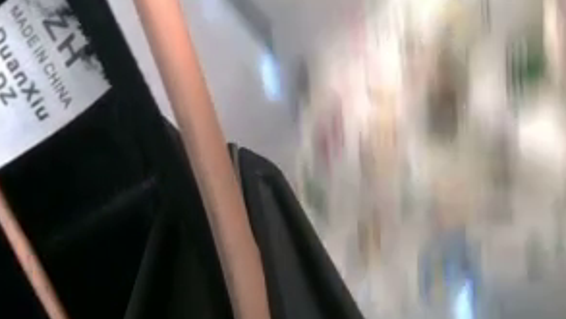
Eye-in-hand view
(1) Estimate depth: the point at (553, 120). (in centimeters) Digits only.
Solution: 47.2
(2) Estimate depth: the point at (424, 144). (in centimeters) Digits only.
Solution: 52.7
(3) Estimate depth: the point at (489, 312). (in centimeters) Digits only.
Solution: 172.6
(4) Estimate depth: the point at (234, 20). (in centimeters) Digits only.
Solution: 161.9
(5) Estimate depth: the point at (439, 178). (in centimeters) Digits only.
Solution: 51.5
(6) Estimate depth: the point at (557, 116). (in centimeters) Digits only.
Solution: 47.1
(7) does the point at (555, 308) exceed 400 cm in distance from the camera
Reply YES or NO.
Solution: NO
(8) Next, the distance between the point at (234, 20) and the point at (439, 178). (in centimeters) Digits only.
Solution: 119.0
